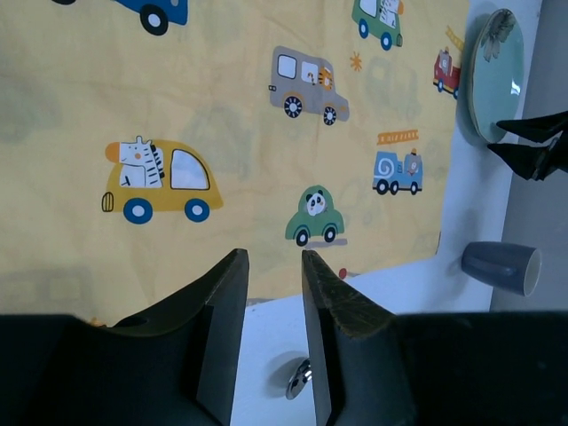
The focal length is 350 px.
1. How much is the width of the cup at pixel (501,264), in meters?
0.074
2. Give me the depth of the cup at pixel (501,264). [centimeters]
54.8
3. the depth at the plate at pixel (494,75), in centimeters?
56.7
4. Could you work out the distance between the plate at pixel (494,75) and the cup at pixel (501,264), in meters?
0.310
